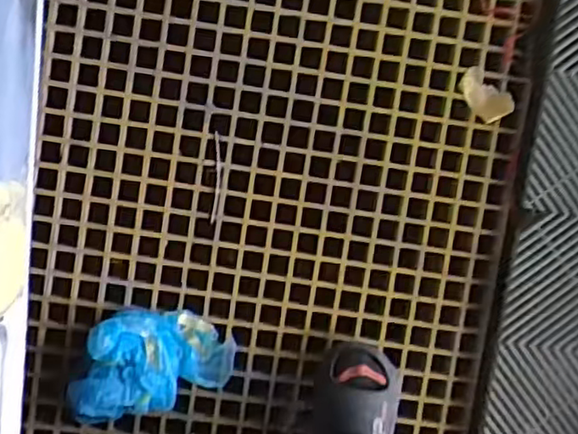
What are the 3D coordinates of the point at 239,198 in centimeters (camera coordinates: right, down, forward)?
(-6.9, -2.6, 90.9)

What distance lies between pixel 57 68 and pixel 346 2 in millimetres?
399

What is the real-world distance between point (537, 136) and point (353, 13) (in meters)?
0.307

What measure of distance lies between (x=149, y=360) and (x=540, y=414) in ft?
1.837

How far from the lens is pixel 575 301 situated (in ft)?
3.067

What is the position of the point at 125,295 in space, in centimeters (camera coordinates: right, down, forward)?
(-23.0, 11.1, 91.3)

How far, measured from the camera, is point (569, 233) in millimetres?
906

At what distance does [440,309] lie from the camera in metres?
0.936

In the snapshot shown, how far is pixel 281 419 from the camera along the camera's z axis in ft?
3.101

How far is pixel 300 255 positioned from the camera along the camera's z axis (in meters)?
0.924

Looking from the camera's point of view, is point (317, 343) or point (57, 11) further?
point (317, 343)

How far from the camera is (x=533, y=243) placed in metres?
0.916

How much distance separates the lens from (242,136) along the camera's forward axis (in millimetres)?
898

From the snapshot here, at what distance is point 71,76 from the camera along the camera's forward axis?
864 mm

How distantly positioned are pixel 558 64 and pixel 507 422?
1.677ft

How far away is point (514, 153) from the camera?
36.18 inches

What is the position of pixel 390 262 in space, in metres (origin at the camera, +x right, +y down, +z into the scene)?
(0.146, 0.064, 0.929)

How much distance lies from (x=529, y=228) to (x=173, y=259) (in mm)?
504

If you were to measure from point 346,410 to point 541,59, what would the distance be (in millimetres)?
563

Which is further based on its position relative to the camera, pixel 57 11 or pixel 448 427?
pixel 448 427
